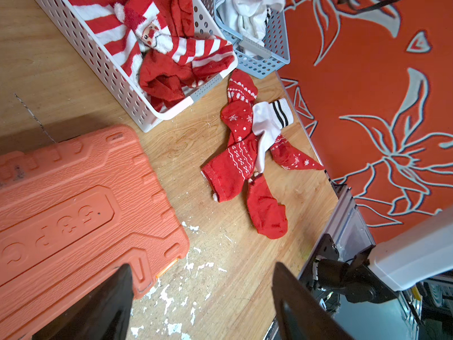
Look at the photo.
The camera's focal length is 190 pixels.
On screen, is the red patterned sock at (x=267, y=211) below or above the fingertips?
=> Above
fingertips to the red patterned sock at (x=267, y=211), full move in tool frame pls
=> 14.0 centimeters right, then 17.8 centimeters down, then 25.6 centimeters forward
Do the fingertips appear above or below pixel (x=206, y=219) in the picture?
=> Below
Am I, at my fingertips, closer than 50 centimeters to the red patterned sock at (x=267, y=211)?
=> Yes
